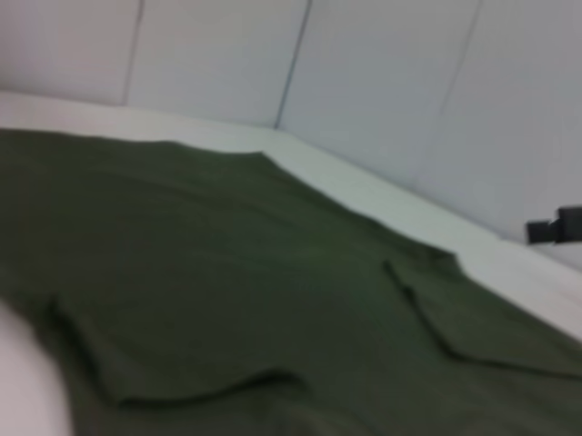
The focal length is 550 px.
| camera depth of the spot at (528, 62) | 896 millimeters. |
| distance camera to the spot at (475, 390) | 402 millimeters. |
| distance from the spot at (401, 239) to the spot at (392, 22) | 549 millimeters. |
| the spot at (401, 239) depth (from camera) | 705 millimeters. |
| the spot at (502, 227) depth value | 932 millimeters. |
